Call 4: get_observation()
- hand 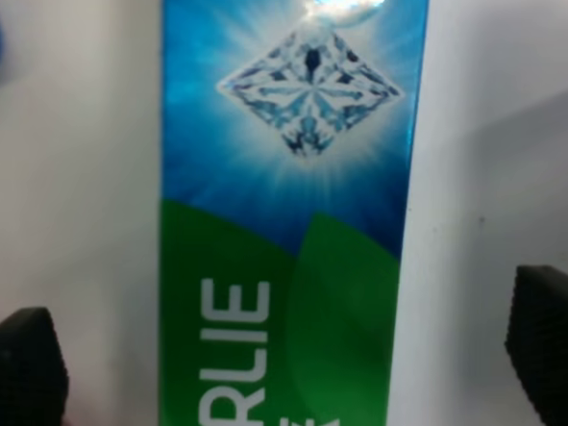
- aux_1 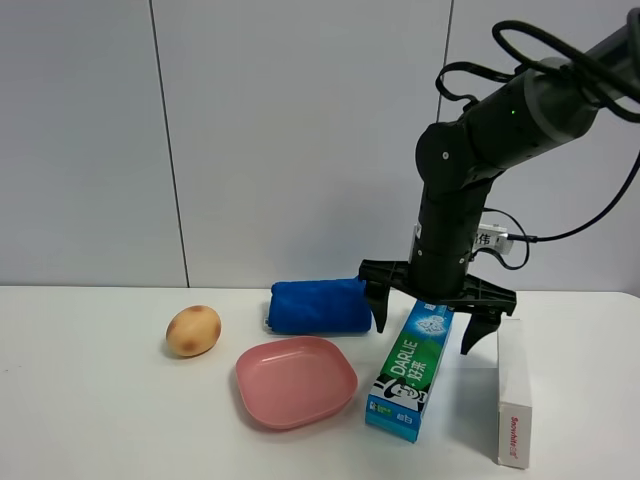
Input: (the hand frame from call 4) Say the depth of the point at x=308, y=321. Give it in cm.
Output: 14 centimeters
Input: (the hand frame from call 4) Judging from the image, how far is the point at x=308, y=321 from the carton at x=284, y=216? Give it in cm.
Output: 3 centimeters
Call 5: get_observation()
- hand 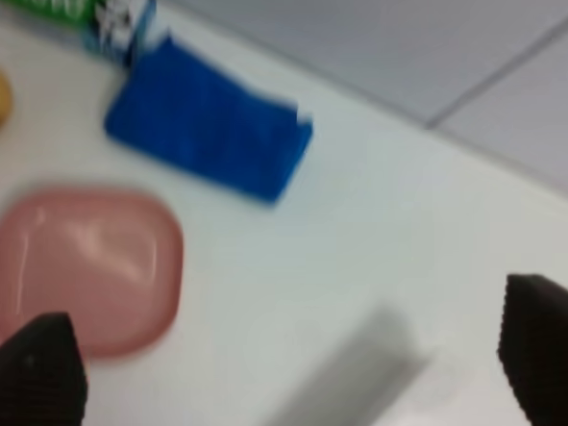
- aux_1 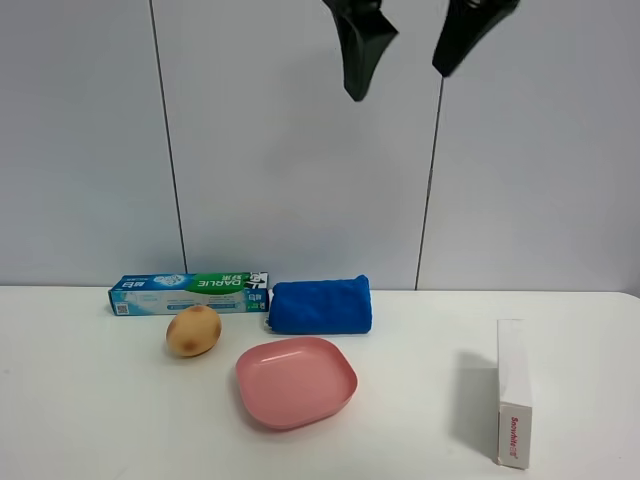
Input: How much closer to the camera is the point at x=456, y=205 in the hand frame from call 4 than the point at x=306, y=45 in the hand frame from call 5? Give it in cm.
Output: 35 centimeters
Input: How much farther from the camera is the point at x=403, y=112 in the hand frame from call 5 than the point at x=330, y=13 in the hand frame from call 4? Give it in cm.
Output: 43 centimeters
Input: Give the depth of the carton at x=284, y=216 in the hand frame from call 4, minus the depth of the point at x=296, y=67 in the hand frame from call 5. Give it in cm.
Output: -41 centimeters
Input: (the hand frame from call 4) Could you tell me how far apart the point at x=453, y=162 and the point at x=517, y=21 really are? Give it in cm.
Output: 4 centimeters
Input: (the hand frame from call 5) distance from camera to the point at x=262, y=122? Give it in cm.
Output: 49 centimeters
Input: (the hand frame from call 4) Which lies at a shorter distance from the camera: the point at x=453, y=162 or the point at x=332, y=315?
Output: the point at x=332, y=315
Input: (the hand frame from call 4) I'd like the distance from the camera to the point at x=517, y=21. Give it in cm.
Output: 16 centimeters
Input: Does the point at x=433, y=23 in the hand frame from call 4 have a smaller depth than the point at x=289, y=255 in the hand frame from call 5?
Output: yes
